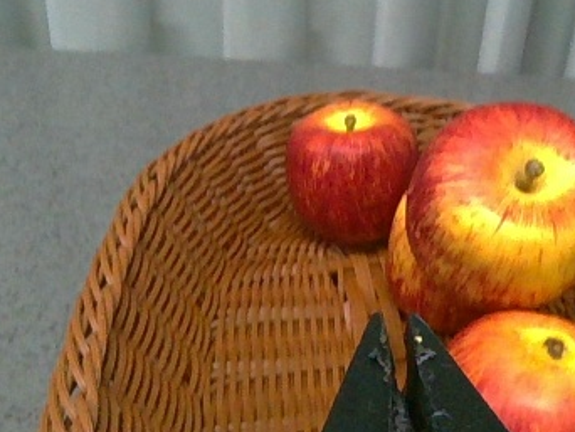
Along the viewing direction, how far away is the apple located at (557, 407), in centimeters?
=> 19.1 centimeters
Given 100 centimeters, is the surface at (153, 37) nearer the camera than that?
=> yes
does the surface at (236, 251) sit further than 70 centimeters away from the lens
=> no
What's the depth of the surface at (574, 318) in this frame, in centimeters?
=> 30.3 centimeters
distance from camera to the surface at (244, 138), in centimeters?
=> 36.7 centimeters
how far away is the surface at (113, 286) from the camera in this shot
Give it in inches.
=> 9.8 inches
